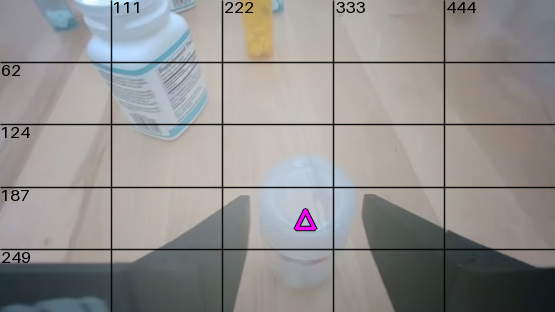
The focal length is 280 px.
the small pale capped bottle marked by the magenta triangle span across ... 1.2 inches.
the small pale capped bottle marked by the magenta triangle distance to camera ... 3.5 inches.
